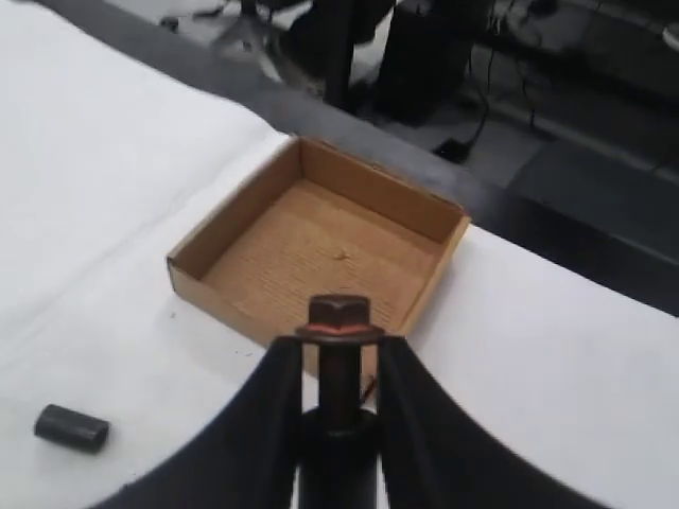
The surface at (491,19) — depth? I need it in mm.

roughly 1975 mm

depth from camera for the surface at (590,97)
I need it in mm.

roughly 1892 mm

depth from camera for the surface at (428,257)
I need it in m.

roughly 0.395 m

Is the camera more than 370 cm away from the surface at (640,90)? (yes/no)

no

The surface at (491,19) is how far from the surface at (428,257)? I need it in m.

roughly 1.850 m

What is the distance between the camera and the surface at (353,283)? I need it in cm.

roughly 37.3 cm

